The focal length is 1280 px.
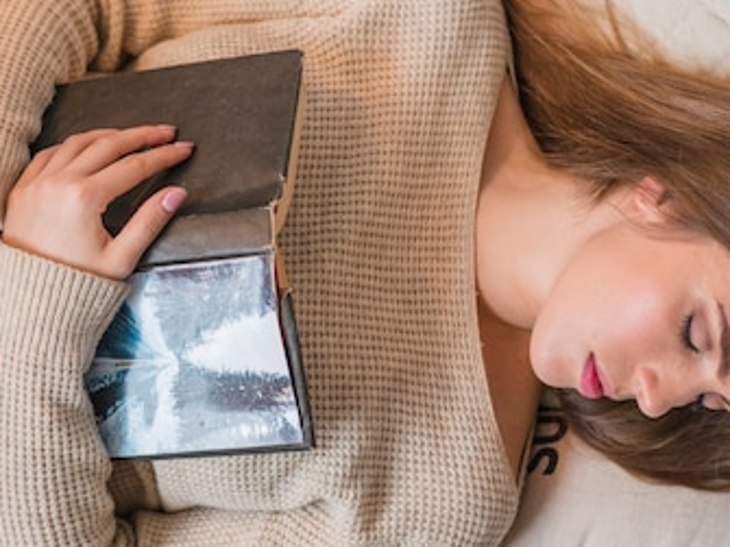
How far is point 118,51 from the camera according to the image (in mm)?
1228

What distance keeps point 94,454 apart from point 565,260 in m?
0.45

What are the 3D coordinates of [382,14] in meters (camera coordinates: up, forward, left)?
(0.24, 1.18, -0.02)

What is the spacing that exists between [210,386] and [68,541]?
0.20m

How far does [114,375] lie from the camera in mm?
1057

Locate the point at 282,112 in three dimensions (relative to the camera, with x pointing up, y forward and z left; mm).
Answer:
(129, 1022, 66)

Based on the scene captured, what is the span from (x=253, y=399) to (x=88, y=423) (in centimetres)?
15

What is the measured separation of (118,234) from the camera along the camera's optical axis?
101cm

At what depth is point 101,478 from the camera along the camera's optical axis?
3.59 ft

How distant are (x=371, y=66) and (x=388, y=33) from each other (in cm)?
3

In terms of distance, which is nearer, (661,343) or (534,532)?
(661,343)

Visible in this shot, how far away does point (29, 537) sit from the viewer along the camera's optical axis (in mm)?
1068

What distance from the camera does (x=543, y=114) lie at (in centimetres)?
126

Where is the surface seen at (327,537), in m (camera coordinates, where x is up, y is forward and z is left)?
(-0.24, 1.14, 0.03)

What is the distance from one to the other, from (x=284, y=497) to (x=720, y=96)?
21.1 inches

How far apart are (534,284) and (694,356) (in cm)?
16

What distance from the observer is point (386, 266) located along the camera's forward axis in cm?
117

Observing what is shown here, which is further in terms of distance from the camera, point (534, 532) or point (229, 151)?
point (534, 532)

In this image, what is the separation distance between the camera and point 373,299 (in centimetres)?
115

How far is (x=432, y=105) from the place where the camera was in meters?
1.18

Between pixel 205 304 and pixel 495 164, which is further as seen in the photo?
pixel 495 164
